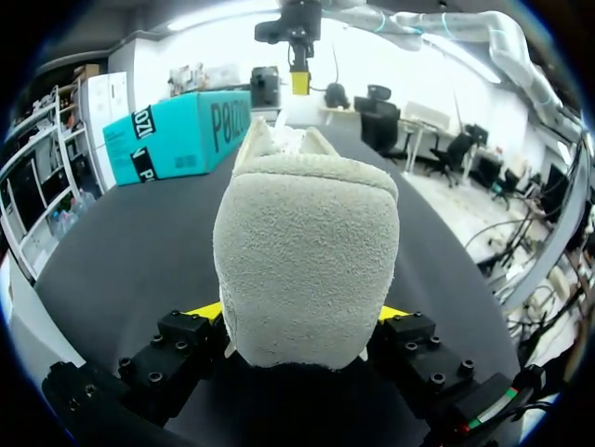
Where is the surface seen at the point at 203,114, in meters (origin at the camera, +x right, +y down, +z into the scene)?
(-0.170, -0.203, 0.274)

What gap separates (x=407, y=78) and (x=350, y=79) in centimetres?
105.6

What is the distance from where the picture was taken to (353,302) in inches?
2.47

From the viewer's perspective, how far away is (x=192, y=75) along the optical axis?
207.7cm

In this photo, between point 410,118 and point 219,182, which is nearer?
point 219,182

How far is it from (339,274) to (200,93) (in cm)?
35.7

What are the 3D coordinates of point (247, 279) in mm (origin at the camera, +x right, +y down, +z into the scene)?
(-17, 17, 62)

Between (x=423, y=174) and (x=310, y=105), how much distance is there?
2.079 metres

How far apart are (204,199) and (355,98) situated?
9.683 feet

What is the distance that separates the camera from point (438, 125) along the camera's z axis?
2599 millimetres

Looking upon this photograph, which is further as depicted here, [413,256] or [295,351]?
[413,256]

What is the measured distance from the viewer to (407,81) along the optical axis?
220.4 centimetres

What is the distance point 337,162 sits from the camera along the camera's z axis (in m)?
0.059

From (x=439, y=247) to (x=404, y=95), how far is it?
3530 millimetres

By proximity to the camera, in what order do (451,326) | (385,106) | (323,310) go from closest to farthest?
(323,310) → (451,326) → (385,106)

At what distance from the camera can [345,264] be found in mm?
60

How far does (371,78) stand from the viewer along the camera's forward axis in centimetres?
226.2

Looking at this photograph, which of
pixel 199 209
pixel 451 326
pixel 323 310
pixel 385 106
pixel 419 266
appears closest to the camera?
pixel 323 310

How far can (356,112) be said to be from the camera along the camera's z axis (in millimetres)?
2161

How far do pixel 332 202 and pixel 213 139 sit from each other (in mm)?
371

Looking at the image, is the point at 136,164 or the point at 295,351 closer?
the point at 295,351

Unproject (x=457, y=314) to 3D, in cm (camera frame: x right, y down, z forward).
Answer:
(14.3, 7.7, 12.1)

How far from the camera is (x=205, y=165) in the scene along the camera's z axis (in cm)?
32.3
